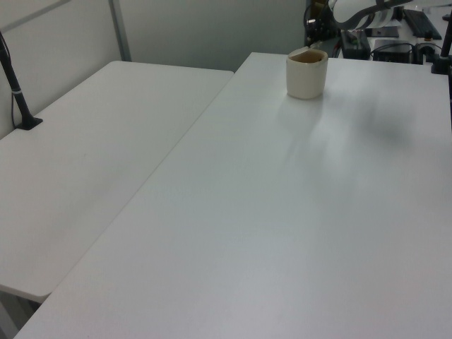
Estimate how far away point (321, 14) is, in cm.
135.2
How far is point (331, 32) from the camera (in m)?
1.425
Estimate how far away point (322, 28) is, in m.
1.382
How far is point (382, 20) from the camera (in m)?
1.194
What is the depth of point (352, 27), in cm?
116.3
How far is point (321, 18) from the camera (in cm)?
135.1
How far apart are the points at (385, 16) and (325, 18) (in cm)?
20.2
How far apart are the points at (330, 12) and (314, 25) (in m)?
0.073
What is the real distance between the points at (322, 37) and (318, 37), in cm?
1.6
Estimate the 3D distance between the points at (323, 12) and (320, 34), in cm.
9.3
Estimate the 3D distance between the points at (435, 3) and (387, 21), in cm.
18.7
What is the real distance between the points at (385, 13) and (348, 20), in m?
0.117
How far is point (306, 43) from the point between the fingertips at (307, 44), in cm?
1.6
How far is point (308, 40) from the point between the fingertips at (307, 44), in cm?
2.9
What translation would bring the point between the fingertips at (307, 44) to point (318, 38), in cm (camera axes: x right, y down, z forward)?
2.6, -0.5, -4.7
